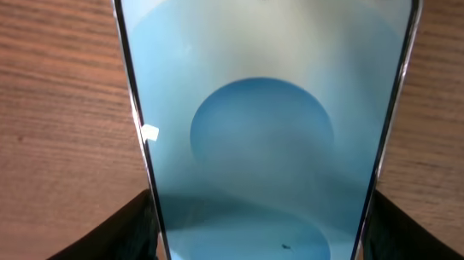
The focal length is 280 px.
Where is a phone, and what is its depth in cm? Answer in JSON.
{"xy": [266, 45], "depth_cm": 7.2}
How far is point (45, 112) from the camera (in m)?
0.088
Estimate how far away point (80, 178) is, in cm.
10.0
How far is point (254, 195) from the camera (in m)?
0.092
